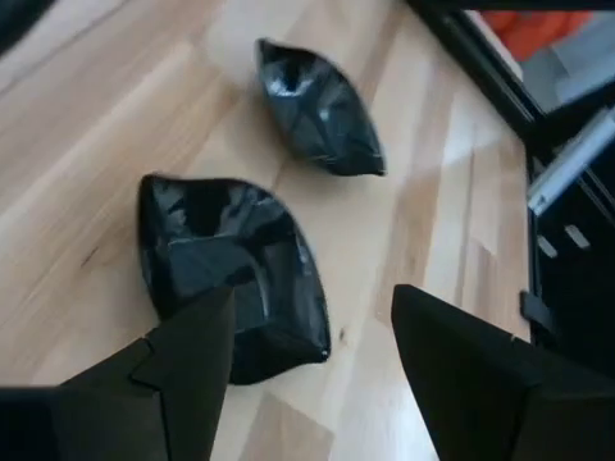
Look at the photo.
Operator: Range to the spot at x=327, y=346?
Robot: 19 cm
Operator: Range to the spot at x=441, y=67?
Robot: 46 cm
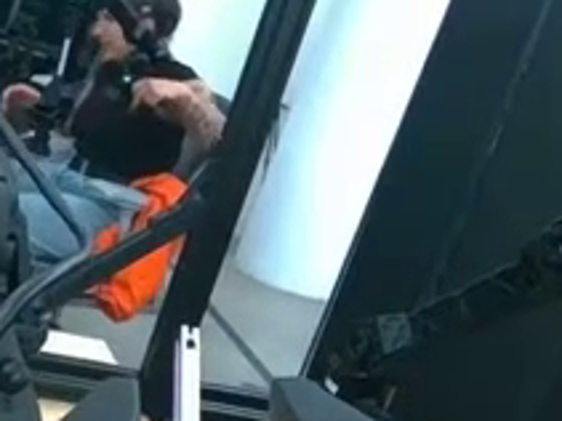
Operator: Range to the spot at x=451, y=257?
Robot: 276 cm
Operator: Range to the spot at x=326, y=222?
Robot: 396 cm
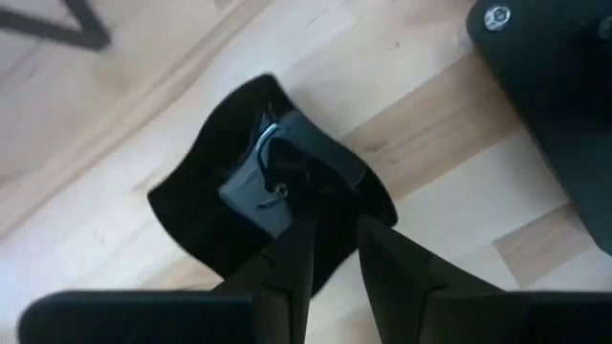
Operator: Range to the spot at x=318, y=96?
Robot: 15 cm
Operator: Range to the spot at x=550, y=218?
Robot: 15 cm
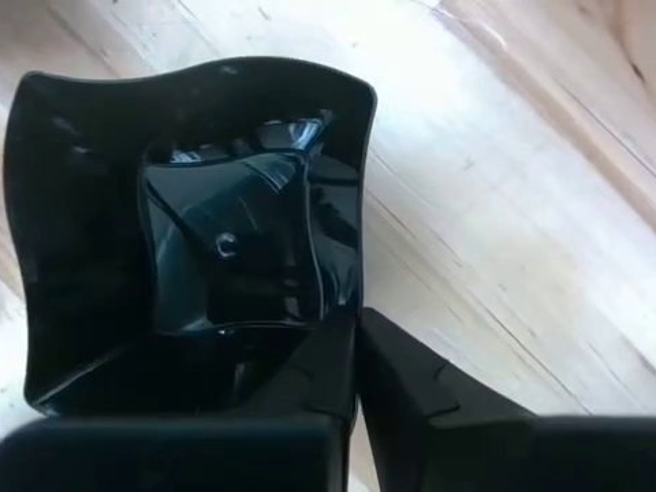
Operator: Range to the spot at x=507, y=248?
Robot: 13 cm
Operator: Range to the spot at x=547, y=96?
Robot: 12 cm
